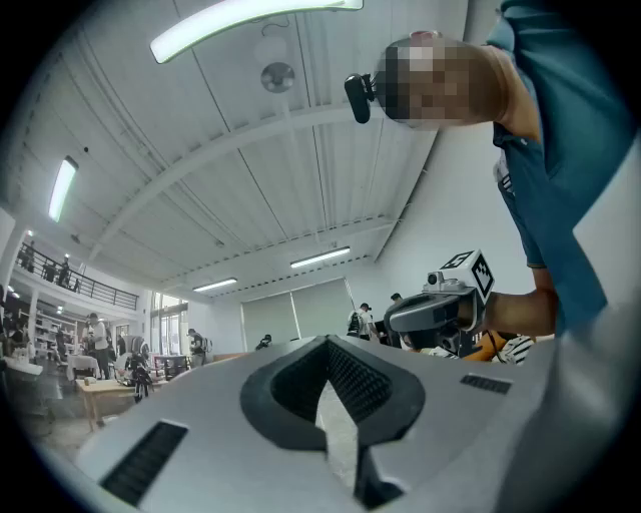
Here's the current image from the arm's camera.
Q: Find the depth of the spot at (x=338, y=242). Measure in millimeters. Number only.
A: 3276
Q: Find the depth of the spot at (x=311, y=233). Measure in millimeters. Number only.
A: 2736
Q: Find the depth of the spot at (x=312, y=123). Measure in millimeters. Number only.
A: 989
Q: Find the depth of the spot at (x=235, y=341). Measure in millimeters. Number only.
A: 3993
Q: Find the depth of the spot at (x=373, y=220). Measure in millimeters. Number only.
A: 2725
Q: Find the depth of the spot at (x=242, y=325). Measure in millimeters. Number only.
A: 4213
